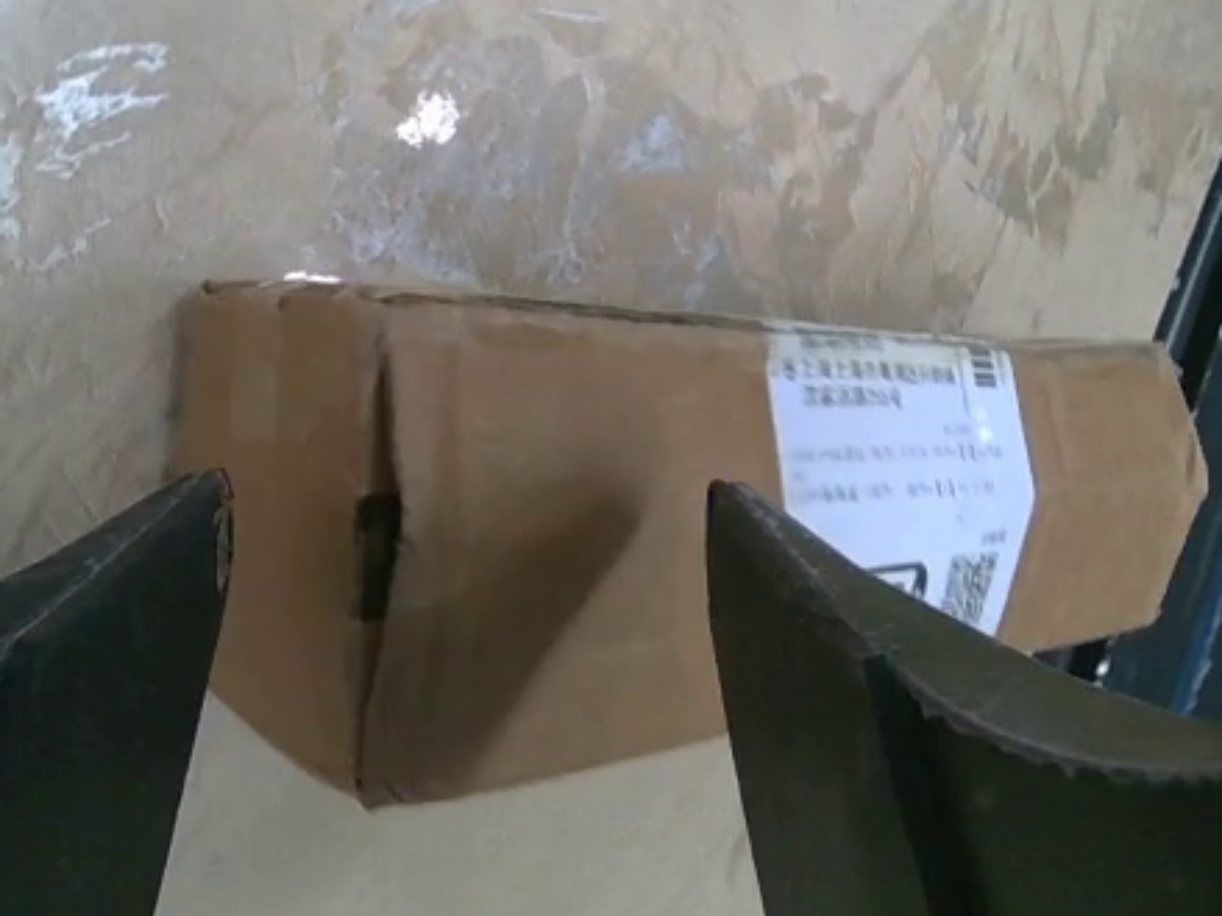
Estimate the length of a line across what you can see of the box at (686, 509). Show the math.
Real size ≈ 6.8 cm
Edge pixels: (669, 744), (701, 319)
Size in the image = sqrt((701 - 669)^2 + (744 - 319)^2) = 426 px
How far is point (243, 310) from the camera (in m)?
0.181
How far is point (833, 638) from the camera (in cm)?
9.0
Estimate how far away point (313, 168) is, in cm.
21.7
